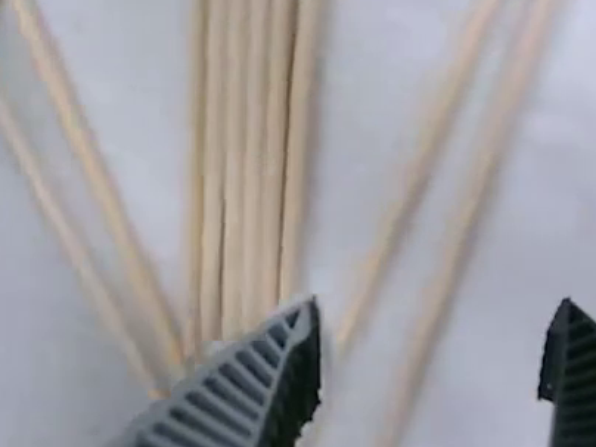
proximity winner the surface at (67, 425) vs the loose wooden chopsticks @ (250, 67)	the loose wooden chopsticks @ (250, 67)
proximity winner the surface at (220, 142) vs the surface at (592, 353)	the surface at (592, 353)
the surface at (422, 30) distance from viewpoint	16.1 cm
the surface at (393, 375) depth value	19.2 cm
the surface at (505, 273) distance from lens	17.7 cm
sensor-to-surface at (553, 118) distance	16.1 cm
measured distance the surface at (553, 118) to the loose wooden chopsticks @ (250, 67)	7.8 cm
